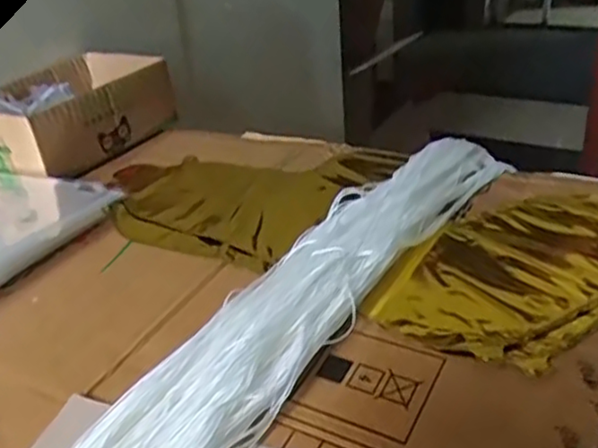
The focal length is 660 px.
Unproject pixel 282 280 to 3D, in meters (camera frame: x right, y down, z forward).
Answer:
(-0.010, 0.034, 0.394)

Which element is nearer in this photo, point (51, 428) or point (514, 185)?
point (51, 428)

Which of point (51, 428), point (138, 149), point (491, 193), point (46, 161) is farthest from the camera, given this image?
point (138, 149)

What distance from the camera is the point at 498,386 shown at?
0.349m

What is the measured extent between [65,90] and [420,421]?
568 mm

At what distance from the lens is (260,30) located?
4.562 feet

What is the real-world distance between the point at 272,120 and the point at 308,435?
1.227m

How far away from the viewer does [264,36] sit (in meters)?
1.392

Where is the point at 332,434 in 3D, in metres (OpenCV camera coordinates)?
(0.016, 0.104, 0.325)

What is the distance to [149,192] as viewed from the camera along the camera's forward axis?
57.7 centimetres

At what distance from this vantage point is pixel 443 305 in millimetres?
404

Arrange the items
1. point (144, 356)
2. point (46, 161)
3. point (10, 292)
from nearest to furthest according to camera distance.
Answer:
1. point (144, 356)
2. point (10, 292)
3. point (46, 161)

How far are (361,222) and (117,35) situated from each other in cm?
63.4

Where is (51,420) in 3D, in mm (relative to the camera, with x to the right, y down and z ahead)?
(-131, 104, 342)

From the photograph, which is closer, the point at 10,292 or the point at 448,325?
the point at 448,325

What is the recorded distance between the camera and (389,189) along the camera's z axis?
0.486m

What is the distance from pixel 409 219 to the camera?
17.99 inches

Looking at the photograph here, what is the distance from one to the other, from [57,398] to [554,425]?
0.848 ft

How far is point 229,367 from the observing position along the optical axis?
33.6 centimetres

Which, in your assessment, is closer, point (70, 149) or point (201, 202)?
point (201, 202)

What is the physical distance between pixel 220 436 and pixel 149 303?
0.144 m

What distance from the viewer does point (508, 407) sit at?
1.110 ft

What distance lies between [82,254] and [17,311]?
0.073 metres
